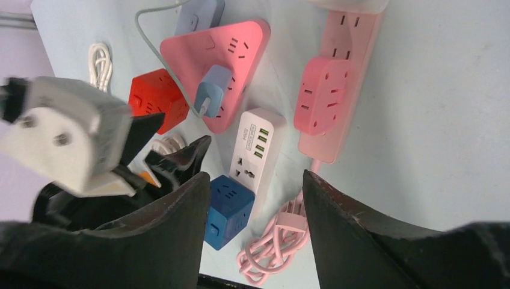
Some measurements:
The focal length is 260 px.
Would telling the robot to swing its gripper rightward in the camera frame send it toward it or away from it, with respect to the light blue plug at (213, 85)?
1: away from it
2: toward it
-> 1
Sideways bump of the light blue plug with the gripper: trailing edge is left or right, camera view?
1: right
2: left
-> 1
